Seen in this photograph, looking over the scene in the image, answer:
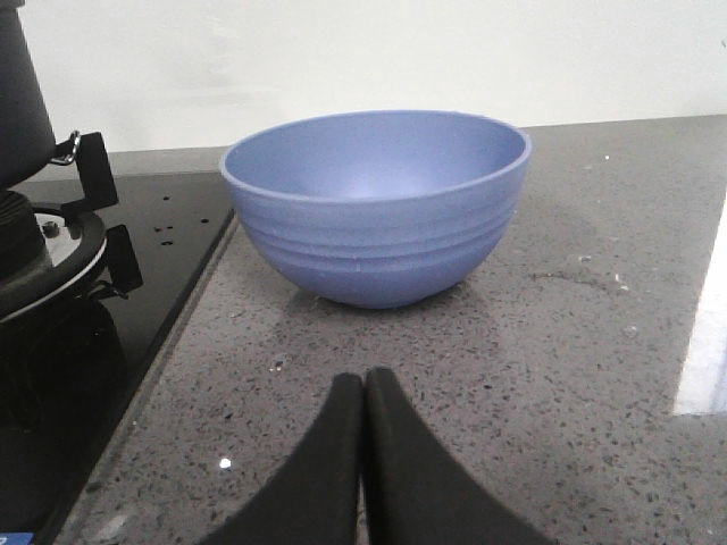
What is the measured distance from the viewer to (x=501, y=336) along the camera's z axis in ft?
0.83

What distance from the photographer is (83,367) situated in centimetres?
24.0

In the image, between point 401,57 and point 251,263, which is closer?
point 251,263

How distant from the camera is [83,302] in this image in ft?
0.94

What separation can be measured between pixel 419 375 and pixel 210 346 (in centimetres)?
9.9

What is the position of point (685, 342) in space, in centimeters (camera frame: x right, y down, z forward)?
(13.7, 3.5, 24.3)

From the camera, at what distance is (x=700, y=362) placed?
23.1 centimetres

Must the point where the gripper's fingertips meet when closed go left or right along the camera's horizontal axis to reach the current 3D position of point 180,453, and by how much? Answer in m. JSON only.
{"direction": "left", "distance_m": 0.068}

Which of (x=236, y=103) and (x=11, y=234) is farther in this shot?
(x=236, y=103)

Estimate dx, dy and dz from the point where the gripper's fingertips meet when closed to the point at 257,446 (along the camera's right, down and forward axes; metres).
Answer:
(-0.041, 0.036, 0.085)

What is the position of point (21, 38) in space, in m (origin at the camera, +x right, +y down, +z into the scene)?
(-0.175, -0.113, 0.283)

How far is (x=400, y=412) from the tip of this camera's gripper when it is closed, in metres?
0.03

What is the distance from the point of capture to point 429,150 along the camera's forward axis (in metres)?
0.35

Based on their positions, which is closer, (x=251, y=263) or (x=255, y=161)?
(x=255, y=161)

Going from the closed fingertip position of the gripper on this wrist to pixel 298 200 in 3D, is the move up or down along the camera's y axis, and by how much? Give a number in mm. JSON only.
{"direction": "up", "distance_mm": 55}

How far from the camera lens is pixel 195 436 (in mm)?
209

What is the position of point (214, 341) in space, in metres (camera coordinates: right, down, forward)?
(-0.073, 0.038, 0.264)

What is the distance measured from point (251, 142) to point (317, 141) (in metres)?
0.05

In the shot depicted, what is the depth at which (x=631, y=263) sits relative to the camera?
0.30 m

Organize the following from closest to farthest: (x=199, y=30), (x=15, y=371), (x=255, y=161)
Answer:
1. (x=15, y=371)
2. (x=255, y=161)
3. (x=199, y=30)

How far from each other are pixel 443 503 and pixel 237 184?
0.19 m

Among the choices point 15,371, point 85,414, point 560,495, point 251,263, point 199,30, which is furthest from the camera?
point 199,30

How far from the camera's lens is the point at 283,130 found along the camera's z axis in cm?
32.2

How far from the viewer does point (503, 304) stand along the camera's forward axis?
27.5 centimetres

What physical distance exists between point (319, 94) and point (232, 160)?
0.30m

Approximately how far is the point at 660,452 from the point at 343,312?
0.15 m

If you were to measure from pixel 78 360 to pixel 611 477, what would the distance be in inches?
8.50
